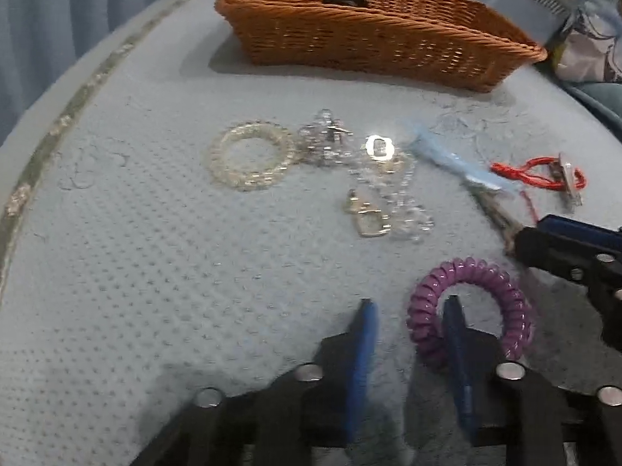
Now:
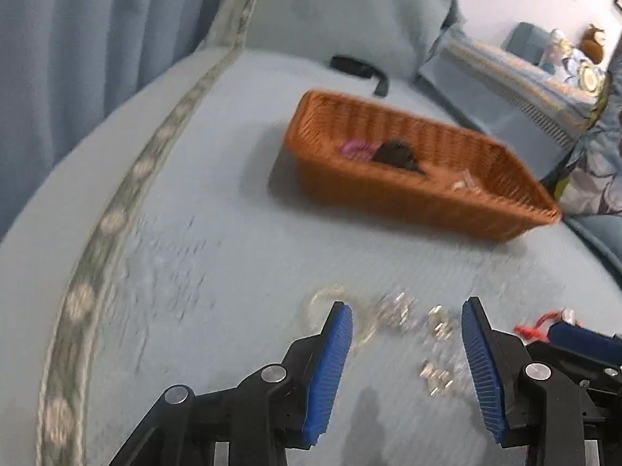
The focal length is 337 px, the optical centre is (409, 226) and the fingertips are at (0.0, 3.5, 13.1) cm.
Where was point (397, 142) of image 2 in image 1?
out of view
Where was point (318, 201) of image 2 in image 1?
[258, 62]
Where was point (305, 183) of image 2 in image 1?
[245, 48]
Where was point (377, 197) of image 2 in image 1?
[321, 44]
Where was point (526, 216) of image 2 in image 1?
[499, 46]
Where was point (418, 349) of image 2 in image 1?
[347, 183]
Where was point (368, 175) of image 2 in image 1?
[304, 13]
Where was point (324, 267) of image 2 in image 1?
[250, 111]
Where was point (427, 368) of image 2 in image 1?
[355, 200]
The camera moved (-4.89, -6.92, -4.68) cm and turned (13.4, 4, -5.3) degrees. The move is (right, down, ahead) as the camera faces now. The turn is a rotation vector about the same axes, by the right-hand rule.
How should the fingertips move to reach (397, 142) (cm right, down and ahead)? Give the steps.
Match in image 1: out of view, so can't triangulate
Depth: about 32.1 cm
Right of the camera: about -1.2 cm
Down from the camera: about -8.2 cm
From the fingertips = (right, down, depth) - fingertips = (-1.2, -8.2, 32.1) - (0.0, 3.5, 13.1) = (-1.2, -11.7, 19.0) cm
Between the fingers? no
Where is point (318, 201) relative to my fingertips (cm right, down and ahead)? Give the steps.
Match in image 1: (258, 62)
Lens distortion: too large to triangulate
Depth: about 30.2 cm
Right of the camera: about -8.3 cm
Down from the camera: about -2.3 cm
From the fingertips = (right, down, depth) - fingertips = (-8.3, -2.3, 30.2) - (0.0, 3.5, 13.1) = (-8.3, -5.8, 17.1) cm
Between the fingers? no
